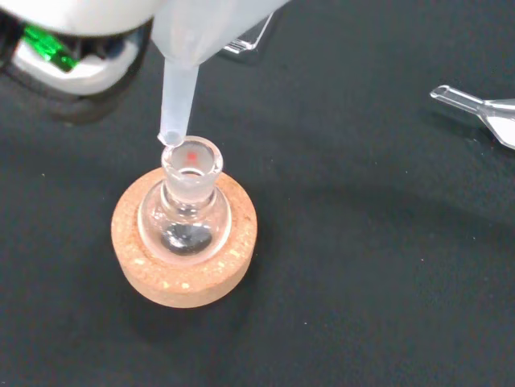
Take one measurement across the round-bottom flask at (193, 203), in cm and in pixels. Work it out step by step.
Actual size ≈ 4.4 cm
Edges: (154, 186), (230, 219)
Size in pixels = √((230 − 154)² + (219 − 186)²) = 83 px
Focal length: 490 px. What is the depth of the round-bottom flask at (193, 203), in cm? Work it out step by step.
Depth = focal length × actual size / size in pixels = 490 × 4.4 / 83 = 26.0 cm
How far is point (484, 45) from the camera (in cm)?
41.0
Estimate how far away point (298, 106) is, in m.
0.355
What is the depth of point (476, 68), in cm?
39.5
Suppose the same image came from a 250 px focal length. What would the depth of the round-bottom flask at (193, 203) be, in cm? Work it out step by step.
Depth = focal length × actual size / size in pixels = 250 × 4.4 / 83 = 13.3 cm
